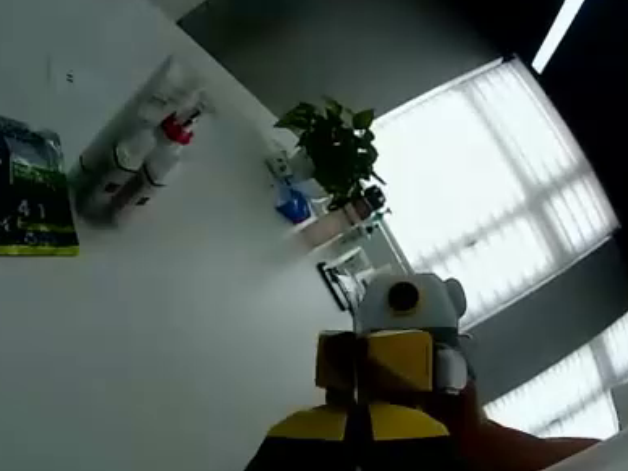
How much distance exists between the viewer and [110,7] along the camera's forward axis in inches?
20.58

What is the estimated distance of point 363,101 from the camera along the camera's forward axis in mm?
2490

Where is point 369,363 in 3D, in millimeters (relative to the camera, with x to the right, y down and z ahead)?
(18, 42, 106)

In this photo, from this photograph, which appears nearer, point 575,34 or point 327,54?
point 575,34

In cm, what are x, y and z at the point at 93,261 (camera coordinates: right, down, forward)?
(-22.0, 2.3, 28.7)

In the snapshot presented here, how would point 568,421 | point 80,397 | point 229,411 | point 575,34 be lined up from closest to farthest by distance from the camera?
point 80,397 < point 229,411 < point 575,34 < point 568,421

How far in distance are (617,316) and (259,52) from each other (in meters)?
3.814

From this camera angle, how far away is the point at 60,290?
23.5cm

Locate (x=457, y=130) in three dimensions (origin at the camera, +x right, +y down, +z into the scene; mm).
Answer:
(1071, -812, 2354)

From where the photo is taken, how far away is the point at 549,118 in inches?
84.66

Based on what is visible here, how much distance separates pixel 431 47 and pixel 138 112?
2.757m

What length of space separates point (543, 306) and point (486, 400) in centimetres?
85.5

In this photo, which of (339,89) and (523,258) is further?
(339,89)

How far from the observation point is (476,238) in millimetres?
2288

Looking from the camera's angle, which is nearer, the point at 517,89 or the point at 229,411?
the point at 229,411

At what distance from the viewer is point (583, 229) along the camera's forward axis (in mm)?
2060

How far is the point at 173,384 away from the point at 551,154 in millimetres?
2815

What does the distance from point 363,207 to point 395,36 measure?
218.8 cm

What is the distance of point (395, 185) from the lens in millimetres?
2467

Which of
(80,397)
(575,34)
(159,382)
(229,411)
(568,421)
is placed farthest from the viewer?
(568,421)

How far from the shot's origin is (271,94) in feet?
8.735

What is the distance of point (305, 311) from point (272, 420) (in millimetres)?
328

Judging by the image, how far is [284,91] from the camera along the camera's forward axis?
8.652 feet
